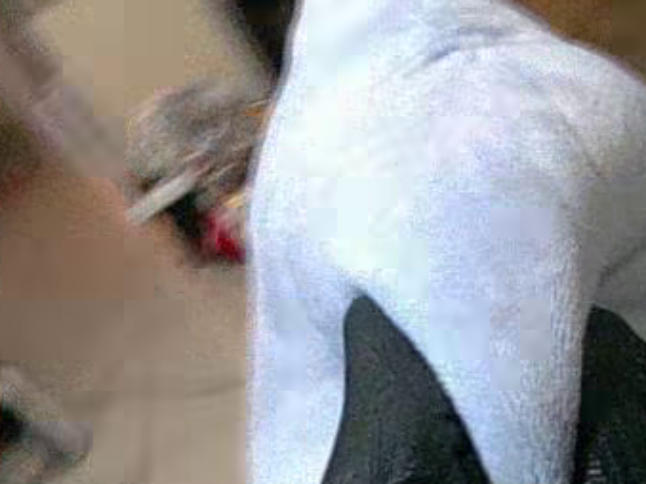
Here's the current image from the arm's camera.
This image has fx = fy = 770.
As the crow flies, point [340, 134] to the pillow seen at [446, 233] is 4.9 centimetres.
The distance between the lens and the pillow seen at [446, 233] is 7.2 centimetres.
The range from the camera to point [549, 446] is 6.0 centimetres.
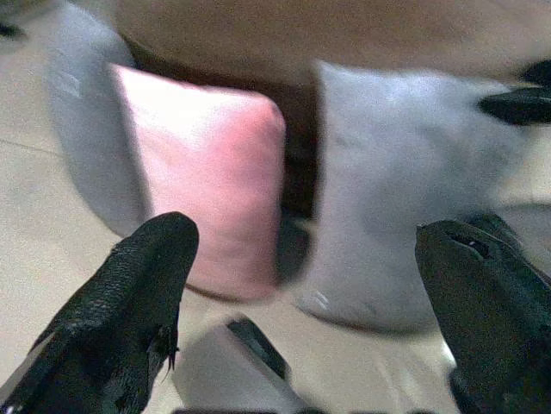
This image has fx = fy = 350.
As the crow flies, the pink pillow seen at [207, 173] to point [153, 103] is 12.3 centimetres.
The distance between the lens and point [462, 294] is 8.0 centimetres.
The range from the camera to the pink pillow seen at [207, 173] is 47.2 centimetres.
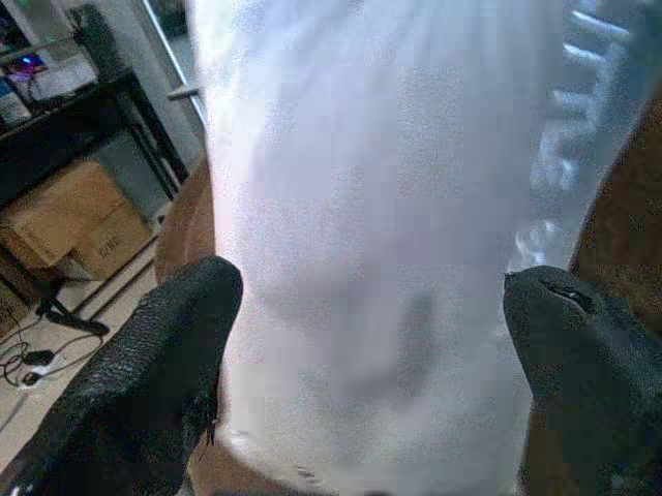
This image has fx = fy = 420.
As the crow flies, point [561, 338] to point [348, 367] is 14.0 centimetres.
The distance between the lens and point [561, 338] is 8.0 centimetres.
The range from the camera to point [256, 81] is 18.1 centimetres.
